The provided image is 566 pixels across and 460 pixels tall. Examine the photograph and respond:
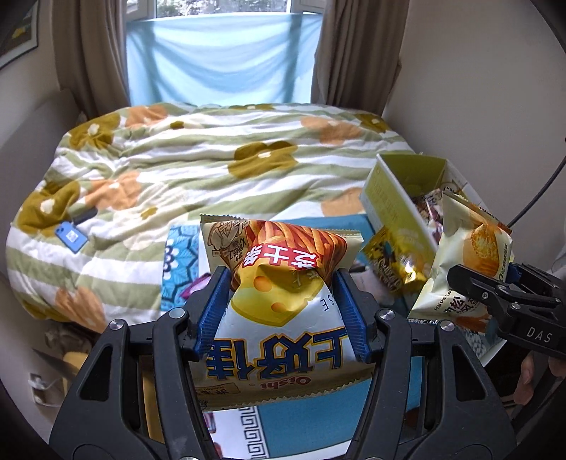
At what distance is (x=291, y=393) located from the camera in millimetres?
71

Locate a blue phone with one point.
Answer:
(71,237)

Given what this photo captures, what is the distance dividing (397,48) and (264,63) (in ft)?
3.032

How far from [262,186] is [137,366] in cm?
69.6

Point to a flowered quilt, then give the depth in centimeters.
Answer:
[198,166], 80.3 centimeters

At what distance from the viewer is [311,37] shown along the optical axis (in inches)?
39.23

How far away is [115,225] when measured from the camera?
0.586 m

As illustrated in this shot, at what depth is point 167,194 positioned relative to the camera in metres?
0.698

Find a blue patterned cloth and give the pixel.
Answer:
(318,417)

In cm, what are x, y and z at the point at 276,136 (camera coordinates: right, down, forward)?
(-2.7, -36.4, 92.6)

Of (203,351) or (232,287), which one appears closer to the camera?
(203,351)

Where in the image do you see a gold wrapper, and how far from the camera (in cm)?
(396, 262), 29.5 cm

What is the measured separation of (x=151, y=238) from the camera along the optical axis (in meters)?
0.603

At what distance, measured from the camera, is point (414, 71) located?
3.178 feet

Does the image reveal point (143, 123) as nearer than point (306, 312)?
No

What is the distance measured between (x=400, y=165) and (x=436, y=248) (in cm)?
23.5

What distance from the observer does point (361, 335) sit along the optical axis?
69mm

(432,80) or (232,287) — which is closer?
(232,287)

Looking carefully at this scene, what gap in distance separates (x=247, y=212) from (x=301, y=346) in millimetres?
598

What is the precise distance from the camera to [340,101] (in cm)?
135.7

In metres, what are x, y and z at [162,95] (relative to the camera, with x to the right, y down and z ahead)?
(-0.756, -0.768, 1.054)
